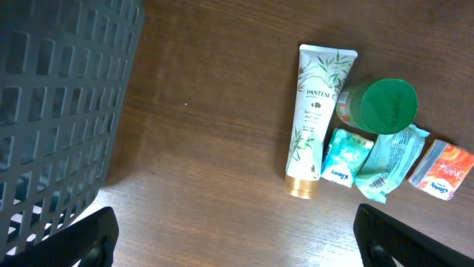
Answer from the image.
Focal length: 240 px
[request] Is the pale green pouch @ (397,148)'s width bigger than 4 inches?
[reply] No.
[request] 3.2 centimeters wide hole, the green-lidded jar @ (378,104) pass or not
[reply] No.
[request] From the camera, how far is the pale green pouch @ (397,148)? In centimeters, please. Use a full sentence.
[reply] The pale green pouch @ (397,148) appears at a camera distance of 33.7 centimeters.
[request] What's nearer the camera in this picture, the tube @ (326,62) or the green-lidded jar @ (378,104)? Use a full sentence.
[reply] Out of the tube @ (326,62) and the green-lidded jar @ (378,104), closest to the camera is the green-lidded jar.
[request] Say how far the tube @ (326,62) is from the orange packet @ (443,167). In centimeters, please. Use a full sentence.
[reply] The estimated distance from the orange packet @ (443,167) to the tube @ (326,62) is 20.8 centimeters.
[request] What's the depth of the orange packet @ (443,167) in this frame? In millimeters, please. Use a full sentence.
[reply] From where the picture was taken, the orange packet @ (443,167) is about 316 millimeters away.
